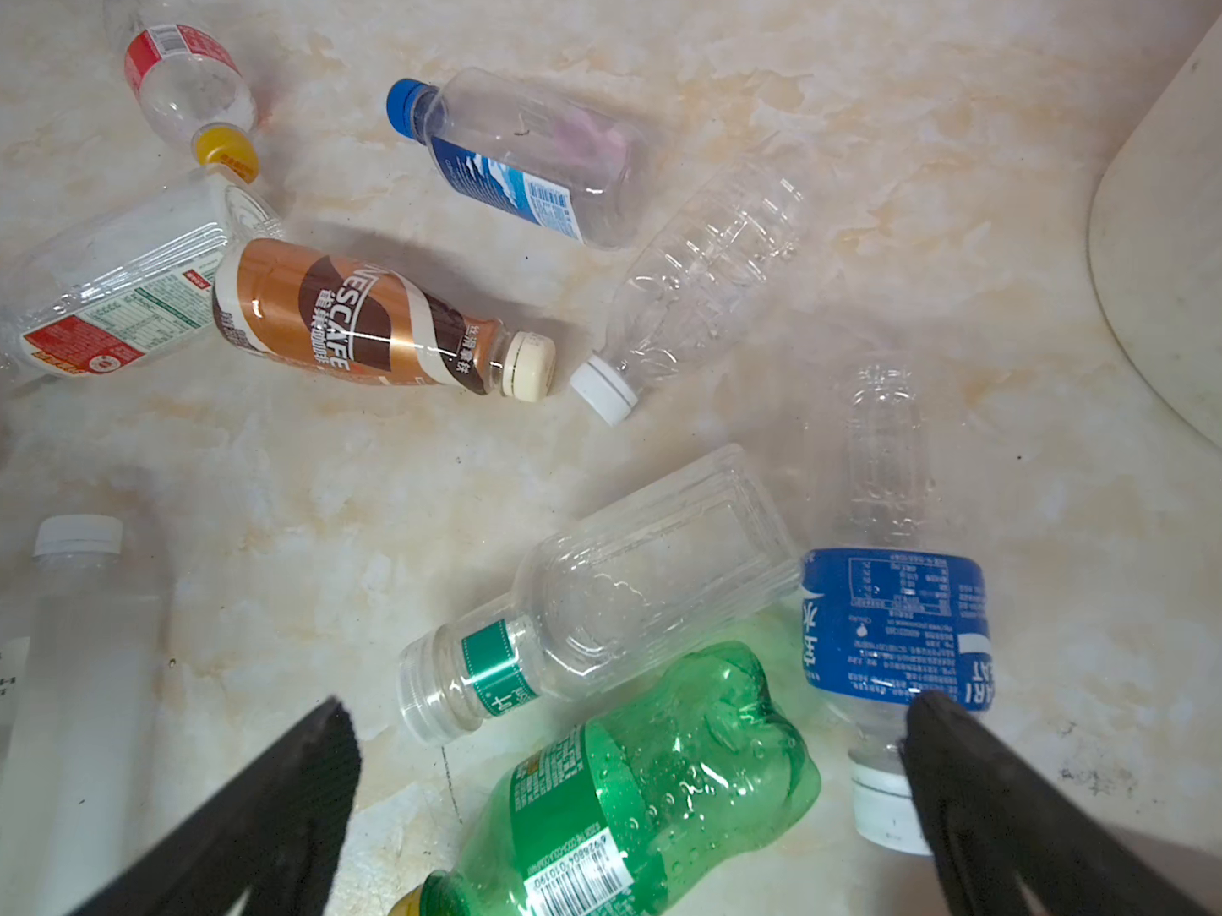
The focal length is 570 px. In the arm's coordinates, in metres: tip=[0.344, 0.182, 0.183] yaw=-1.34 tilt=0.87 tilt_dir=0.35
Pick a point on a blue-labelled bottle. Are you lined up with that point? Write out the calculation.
Blue-labelled bottle: pixel (897, 629)
Going straight down, the gripper lands at: (681, 696)
Offset right in the image: about 0.074 m
Offset up in the image: about 0.022 m
Image right, in the arm's axes = (cos(yaw), sin(yaw)) = (cos(-1.34), sin(-1.34)) = (0.229, -0.973)
Image up, in the arm's axes = (-sin(yaw), cos(yaw)) = (0.973, 0.229)
Move = offset right * image right + offset up * image up = 0.074 * (0.229, -0.973) + 0.022 * (0.973, 0.229) = (0.038, -0.067) m
Goal = tip + move = (0.344, 0.182) + (0.038, -0.067) = (0.382, 0.115) m
Length of the move = sqrt(0.038^2 + (-0.067)^2) = 0.077 m
Lined up (within 0.02 m)? 0.077 >= 0.02, so no
